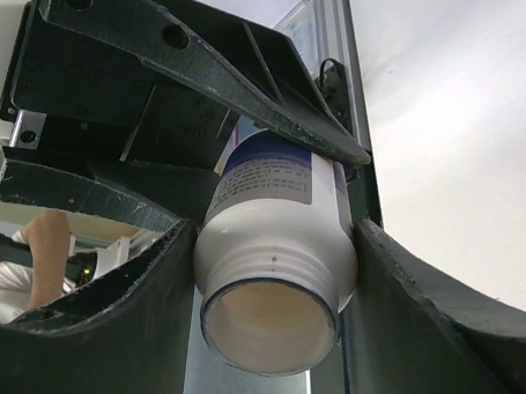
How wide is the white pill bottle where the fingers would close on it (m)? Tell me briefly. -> Maybe 0.045 meters.
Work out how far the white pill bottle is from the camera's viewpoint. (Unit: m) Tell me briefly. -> 0.115 meters, roughly.
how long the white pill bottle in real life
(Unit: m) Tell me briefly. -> It measures roughly 0.070 meters.
